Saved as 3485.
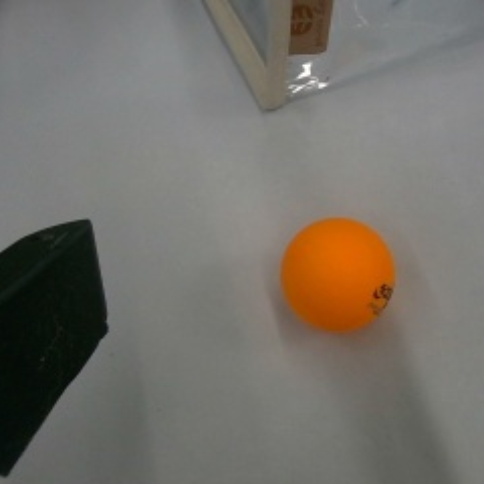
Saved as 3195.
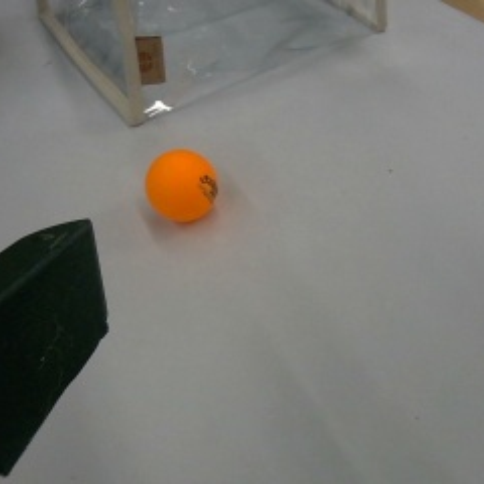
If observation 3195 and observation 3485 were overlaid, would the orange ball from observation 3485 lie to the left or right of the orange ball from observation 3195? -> Right.
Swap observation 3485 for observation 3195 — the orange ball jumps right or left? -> Left.
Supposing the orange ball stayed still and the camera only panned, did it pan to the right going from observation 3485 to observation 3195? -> Yes.
